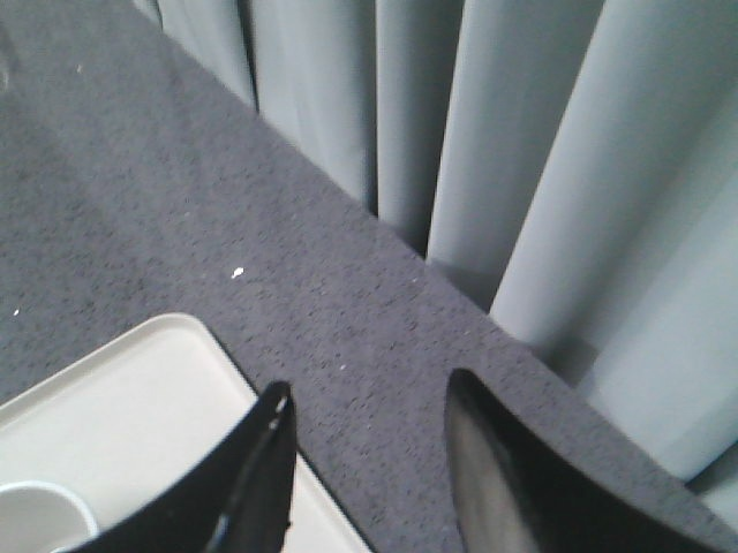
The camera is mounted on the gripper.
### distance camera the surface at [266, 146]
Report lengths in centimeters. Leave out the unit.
61.0

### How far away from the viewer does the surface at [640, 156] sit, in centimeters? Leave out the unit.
31.2

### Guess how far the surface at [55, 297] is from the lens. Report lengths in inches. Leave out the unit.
19.0

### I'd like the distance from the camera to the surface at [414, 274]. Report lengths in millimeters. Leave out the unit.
501

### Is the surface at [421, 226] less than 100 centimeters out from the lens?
Yes

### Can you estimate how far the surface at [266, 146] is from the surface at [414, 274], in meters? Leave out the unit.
0.229

